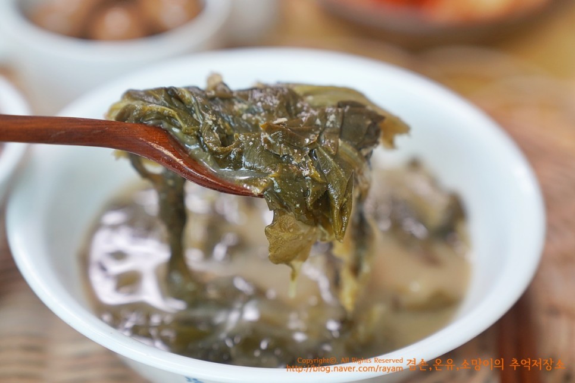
Input: What's the as-the-crow-flies distance from pixel (x=28, y=306) to the siraegi greens @ (x=280, y=153)?
a: 62 millimeters b: 94 millimeters
Output: b: 94 millimeters
Input: Let me know the depth of the siraegi greens @ (x=280, y=153).
a: 332 millimeters b: 110 millimeters c: 191 millimeters d: 64 millimeters
Output: c: 191 millimeters
Input: does pixel (x=392, y=261) sit closer to the lens than pixel (x=277, y=176) does
a: No b: Yes
Output: a: No
Input: what is distance of pixel (x=277, y=177) to the camera
a: 189 millimeters b: 121 millimeters c: 78 millimeters
Output: a: 189 millimeters
Input: does pixel (x=28, y=306) exceed 100 millimeters in distance from the camera
a: No b: Yes
Output: b: Yes
Input: How long would a straight line from pixel (x=277, y=177) to pixel (x=392, y=261) be?
a: 73 millimeters b: 39 millimeters
Output: a: 73 millimeters
